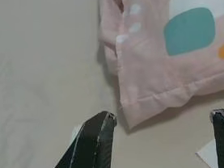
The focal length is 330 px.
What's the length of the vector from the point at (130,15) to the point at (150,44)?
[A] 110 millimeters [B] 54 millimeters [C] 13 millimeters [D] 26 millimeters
B
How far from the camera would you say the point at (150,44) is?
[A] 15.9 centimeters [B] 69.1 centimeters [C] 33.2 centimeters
C
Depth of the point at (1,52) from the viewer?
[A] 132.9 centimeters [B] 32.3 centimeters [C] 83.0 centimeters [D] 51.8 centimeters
D
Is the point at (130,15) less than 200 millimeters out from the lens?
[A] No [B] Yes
A
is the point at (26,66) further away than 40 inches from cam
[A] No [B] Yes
A
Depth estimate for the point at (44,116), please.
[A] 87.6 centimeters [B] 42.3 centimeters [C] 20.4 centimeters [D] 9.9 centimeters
B
